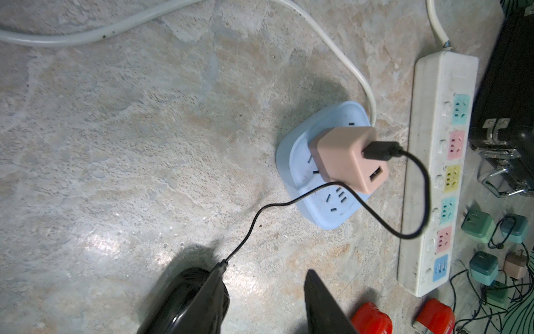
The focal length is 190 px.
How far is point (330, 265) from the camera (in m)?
0.23
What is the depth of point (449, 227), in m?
0.27
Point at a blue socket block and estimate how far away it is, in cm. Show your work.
Position in the image: (440, 265)
Opposite edges: (439, 279), (441, 256)
Apparent size = sqrt((441 - 439)**2 + (279 - 256)**2) = 23 px
Physical size ~ 3.3 cm
Depth = focal length * physical size / apparent size = 190 * 3.3 / 23 = 27.3 cm
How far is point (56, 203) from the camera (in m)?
0.12
